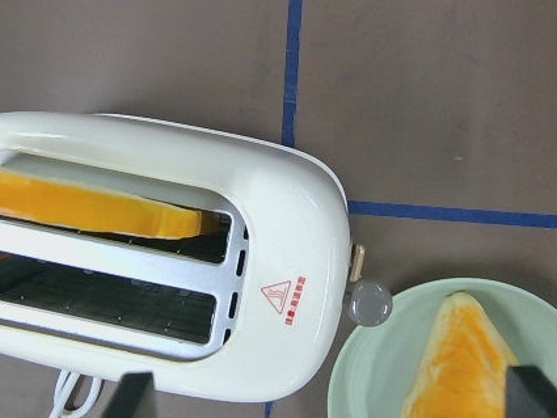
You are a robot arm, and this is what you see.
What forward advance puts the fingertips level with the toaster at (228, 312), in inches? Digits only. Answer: 5.7
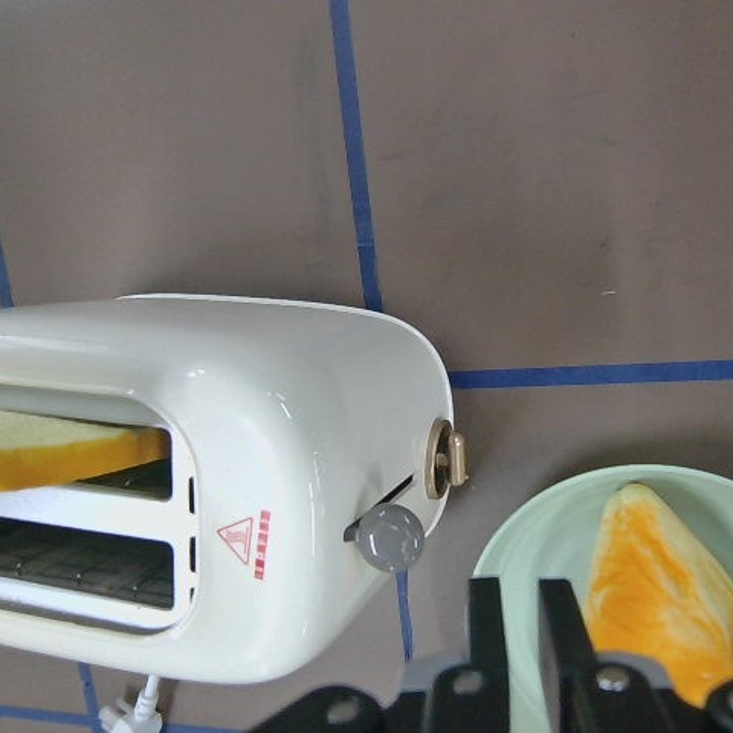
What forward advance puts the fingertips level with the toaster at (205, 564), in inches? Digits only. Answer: 4.3
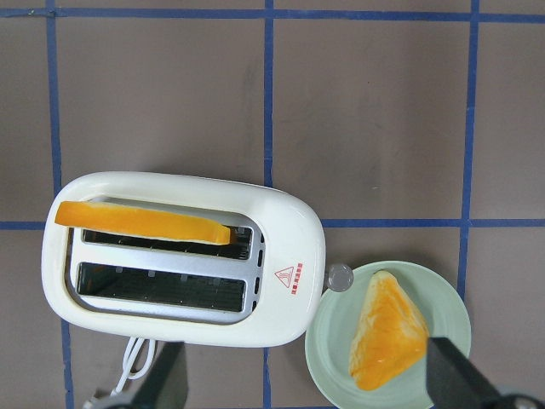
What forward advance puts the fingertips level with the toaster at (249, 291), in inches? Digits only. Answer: 5.9
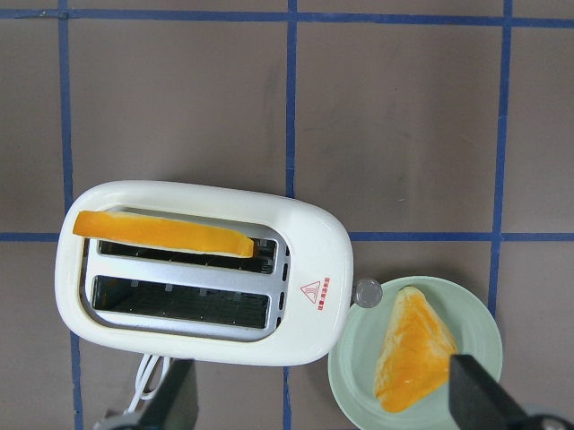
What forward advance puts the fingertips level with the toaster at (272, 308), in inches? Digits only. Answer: 5.9
